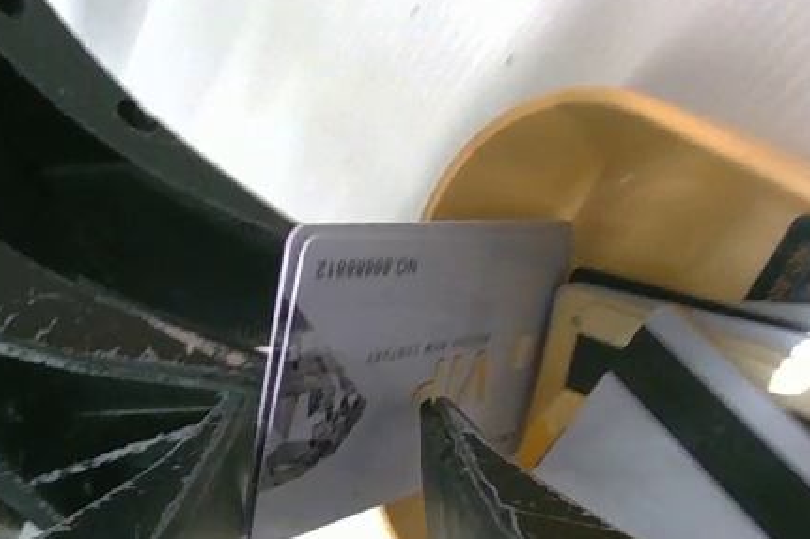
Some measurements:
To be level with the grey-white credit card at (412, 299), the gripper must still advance 1.0 cm.
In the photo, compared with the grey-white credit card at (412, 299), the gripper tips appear lower.
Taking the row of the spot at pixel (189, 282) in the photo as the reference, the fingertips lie below it.
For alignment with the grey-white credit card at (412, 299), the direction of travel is right.
